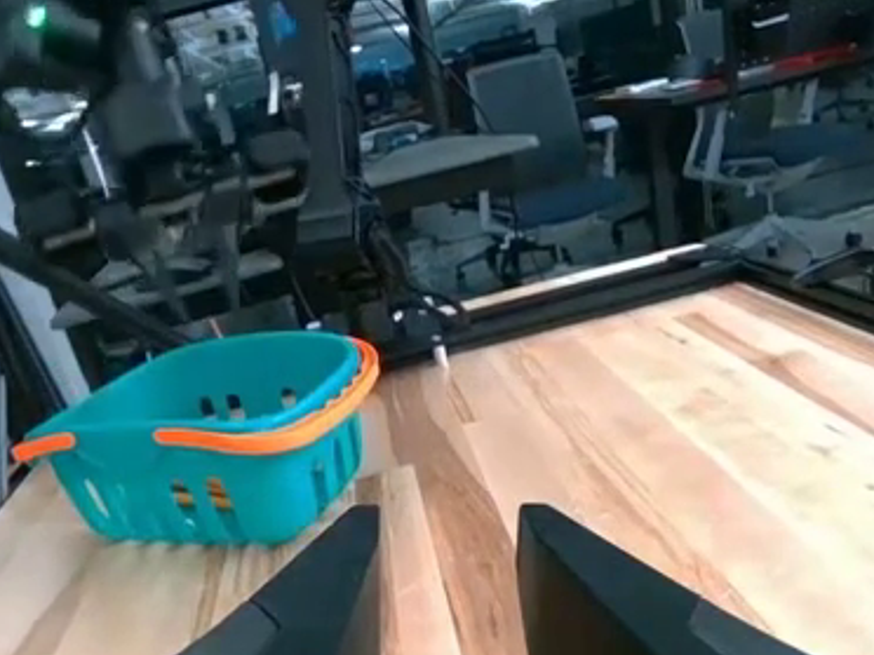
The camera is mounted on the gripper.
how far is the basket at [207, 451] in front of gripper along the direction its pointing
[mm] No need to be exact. 320
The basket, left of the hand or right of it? left
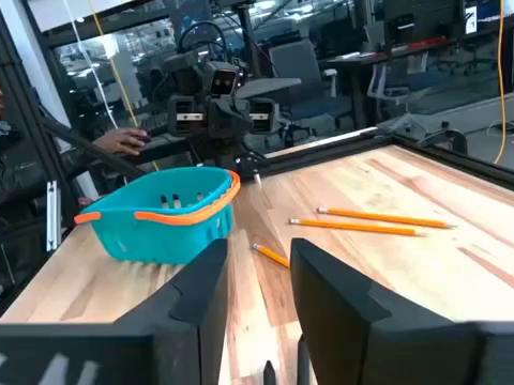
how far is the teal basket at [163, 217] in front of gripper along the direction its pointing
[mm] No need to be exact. 304
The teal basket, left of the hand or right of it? left
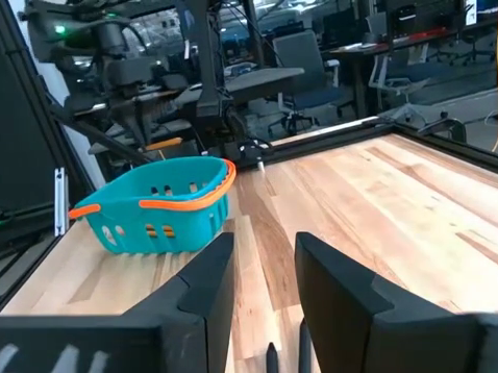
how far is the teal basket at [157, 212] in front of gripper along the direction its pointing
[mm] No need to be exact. 323
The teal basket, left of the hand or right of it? left
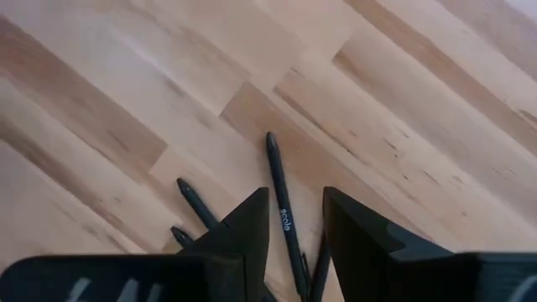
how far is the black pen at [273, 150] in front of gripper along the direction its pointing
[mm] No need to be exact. 118
